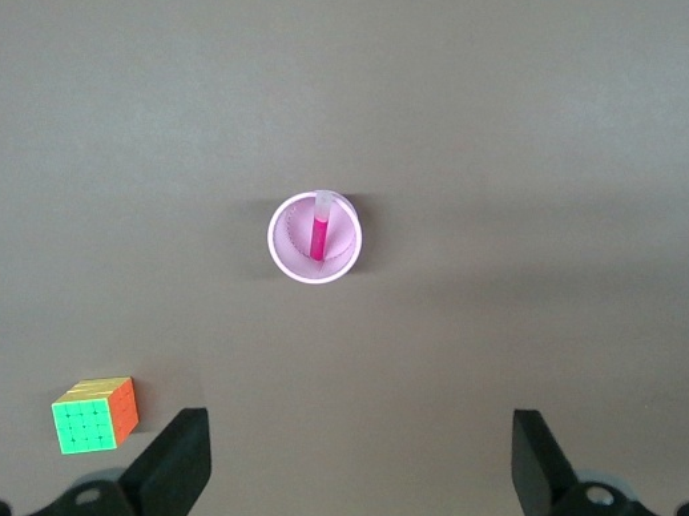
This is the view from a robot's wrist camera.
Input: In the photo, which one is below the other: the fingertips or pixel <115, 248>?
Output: the fingertips
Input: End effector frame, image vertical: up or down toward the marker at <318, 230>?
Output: up
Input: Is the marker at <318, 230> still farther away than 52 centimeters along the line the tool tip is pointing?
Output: no
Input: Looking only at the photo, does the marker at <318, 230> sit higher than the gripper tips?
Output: yes
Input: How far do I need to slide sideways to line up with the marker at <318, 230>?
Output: 6.6 centimeters left
